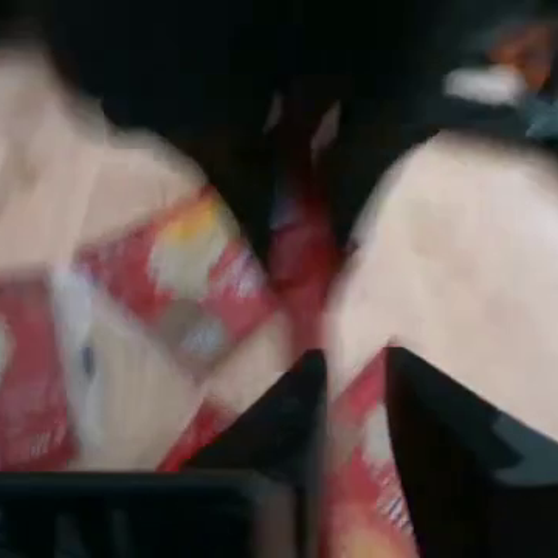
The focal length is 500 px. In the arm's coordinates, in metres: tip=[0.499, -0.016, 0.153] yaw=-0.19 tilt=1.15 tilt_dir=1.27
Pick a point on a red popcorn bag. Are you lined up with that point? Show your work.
Red popcorn bag: pixel (180, 272)
Going straight down, the gripper lands: below the image
Error right in the image: about -0.053 m
Error up in the image: about 0.140 m
Image right, in the arm's axes = (cos(yaw), sin(yaw)) = (cos(-0.19), sin(-0.19)) = (0.982, -0.189)
Image up, in the arm's axes = (-sin(yaw), cos(yaw)) = (0.189, 0.982)
Move = error right * image right + error up * image up = -0.053 * (0.982, -0.189) + 0.140 * (0.189, 0.982) = (-0.026, 0.147) m
Goal = tip + move = (0.499, -0.016) + (-0.026, 0.147) = (0.473, 0.131) m
Distance to move = sqrt((-0.026)^2 + 0.147^2) = 0.149 m
Lined up (within 0.02 m)? 0.149 >= 0.02, so no
